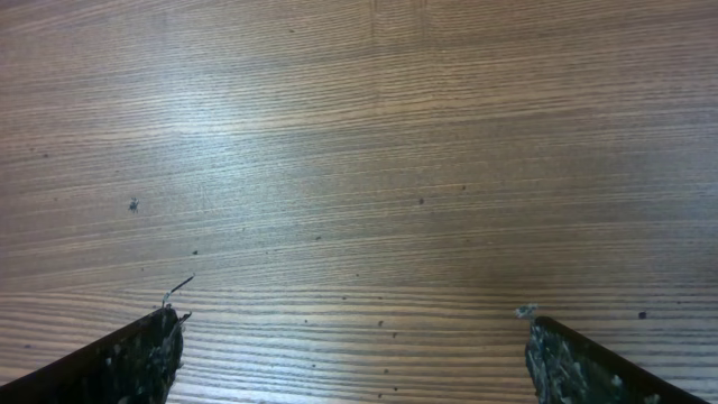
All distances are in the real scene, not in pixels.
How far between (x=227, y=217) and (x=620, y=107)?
11.76 inches

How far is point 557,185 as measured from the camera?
0.257 metres

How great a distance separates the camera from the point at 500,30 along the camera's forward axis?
0.255 meters

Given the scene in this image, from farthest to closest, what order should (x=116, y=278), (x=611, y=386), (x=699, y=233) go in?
(x=116, y=278) → (x=699, y=233) → (x=611, y=386)

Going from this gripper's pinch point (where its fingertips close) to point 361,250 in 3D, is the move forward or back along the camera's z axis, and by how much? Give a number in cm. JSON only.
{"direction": "forward", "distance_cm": 18.3}

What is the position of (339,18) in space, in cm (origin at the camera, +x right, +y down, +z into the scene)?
(-1.5, -13.7, 26.9)

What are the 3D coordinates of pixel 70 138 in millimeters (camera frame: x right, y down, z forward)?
(-244, -54, 303)

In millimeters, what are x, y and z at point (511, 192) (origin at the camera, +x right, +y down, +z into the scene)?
(109, -8, 261)

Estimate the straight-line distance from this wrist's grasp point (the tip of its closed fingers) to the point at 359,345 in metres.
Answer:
0.203

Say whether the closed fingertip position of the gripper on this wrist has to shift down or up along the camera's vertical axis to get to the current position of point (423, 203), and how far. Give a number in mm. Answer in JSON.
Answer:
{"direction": "up", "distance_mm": 33}

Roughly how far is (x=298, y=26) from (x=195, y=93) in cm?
9.7

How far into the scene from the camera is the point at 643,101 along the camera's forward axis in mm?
246

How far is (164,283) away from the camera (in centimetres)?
30.1

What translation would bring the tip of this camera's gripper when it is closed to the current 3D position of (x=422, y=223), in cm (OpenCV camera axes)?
(4.7, -1.8, 17.5)

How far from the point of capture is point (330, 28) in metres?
0.270

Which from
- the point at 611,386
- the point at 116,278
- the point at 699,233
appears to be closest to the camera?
the point at 611,386

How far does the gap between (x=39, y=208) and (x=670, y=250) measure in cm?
49.7

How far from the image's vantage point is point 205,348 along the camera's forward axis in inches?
11.82

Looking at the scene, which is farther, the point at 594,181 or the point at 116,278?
the point at 116,278

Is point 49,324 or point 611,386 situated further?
point 49,324

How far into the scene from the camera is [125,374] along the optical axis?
0.239ft

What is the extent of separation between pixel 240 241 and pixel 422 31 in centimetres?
21.0

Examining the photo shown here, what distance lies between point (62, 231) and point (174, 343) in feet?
0.991

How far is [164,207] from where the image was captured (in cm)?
29.6

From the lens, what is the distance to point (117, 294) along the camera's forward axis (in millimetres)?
307

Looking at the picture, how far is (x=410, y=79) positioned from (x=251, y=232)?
0.168 metres

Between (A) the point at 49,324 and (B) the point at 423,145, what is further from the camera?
(A) the point at 49,324
